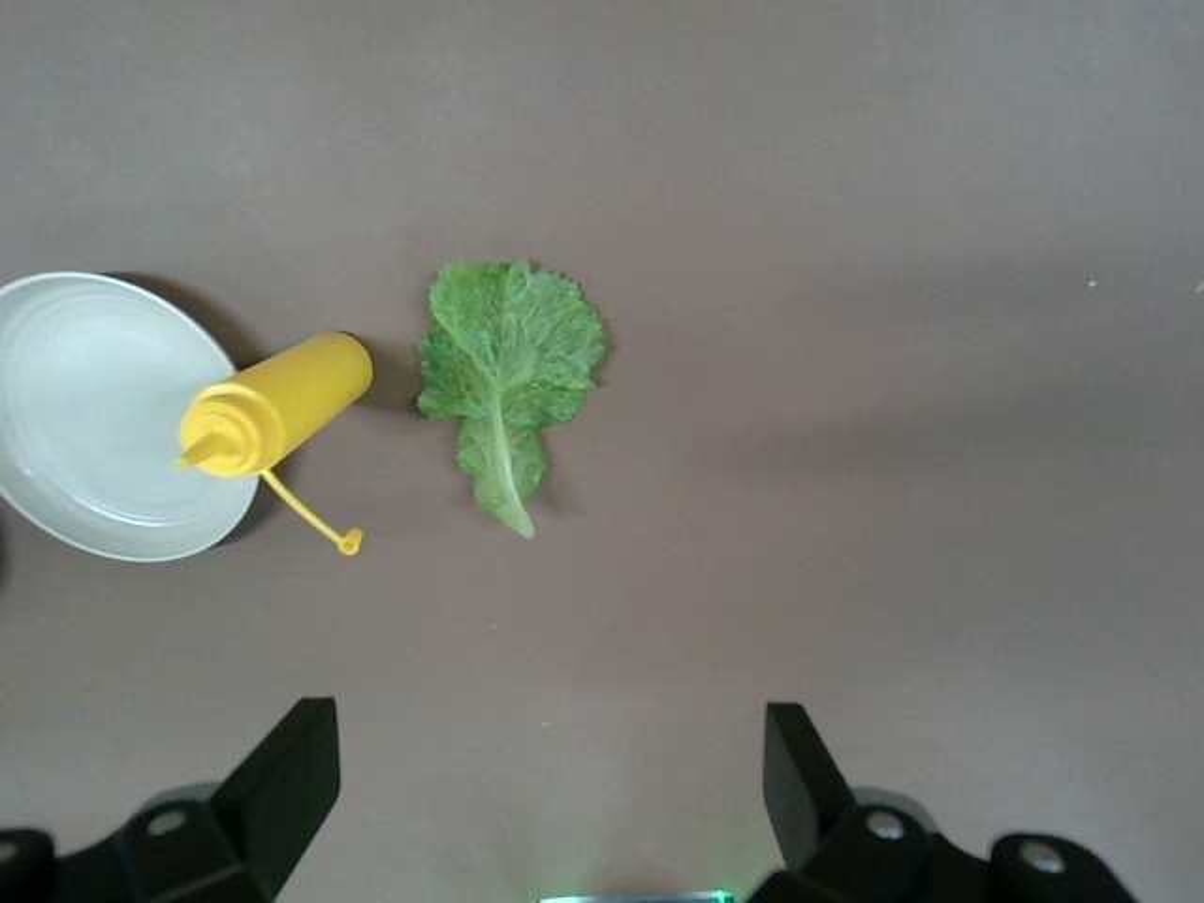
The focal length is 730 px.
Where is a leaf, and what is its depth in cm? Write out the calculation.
Position in the image: (512, 348)
Endpoints: (459, 466), (539, 271)
Apparent size = √((539 − 459)² + (466 − 271)²) = 211 px
Physical size ≈ 13.4 cm
Distance = focal length × physical size ÷ apparent size = 730 × 13.4 ÷ 211 = 46.4 cm
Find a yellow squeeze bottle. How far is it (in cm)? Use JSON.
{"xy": [239, 427], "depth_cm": 33.1}
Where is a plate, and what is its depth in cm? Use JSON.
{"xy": [106, 365], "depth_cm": 47.3}
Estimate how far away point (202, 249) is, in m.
0.45
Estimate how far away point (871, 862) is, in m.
0.10
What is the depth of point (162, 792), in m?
0.62
